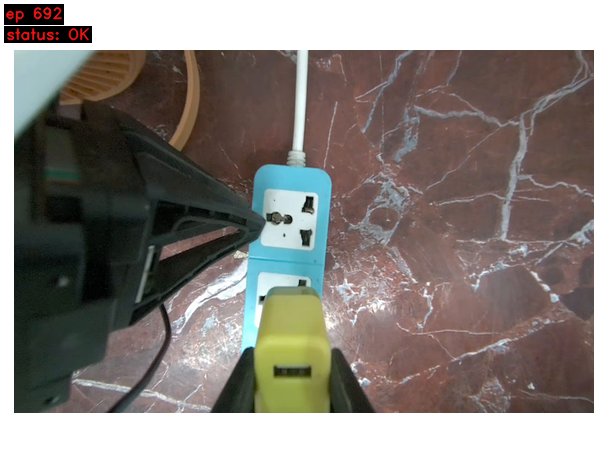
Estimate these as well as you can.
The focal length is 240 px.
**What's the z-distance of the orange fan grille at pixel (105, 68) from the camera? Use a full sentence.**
Along the camera's viewing axis, the orange fan grille at pixel (105, 68) is 13.9 centimeters out.

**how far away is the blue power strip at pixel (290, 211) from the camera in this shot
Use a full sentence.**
The estimated depth of the blue power strip at pixel (290, 211) from the camera is 15.0 centimeters.

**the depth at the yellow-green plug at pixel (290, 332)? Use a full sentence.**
Looking through the camera, the yellow-green plug at pixel (290, 332) is about 8.5 centimeters away.

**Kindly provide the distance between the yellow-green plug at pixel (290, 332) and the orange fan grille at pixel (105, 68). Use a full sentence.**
The Euclidean distance from the yellow-green plug at pixel (290, 332) to the orange fan grille at pixel (105, 68) measures 18.3 centimeters.

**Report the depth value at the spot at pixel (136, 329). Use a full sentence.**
As far as I can tell, the spot at pixel (136, 329) is 18.4 centimeters from the camera.

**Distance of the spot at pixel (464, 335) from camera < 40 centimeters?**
Yes.

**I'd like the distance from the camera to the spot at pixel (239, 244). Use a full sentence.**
The spot at pixel (239, 244) sits 13.9 centimeters from the camera.

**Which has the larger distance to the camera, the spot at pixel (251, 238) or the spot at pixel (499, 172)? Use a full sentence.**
Of the two, the spot at pixel (251, 238) and the spot at pixel (499, 172), the farther is the spot at pixel (499, 172).

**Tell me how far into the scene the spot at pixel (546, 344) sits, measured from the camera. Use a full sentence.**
Looking through the camera, the spot at pixel (546, 344) is about 18.8 centimeters away.

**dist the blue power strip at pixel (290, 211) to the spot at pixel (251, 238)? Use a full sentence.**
Measured in 3D, the distance from the blue power strip at pixel (290, 211) to the spot at pixel (251, 238) is 2.9 centimeters.

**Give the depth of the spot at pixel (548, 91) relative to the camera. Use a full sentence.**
The spot at pixel (548, 91) sits 17.6 centimeters from the camera.

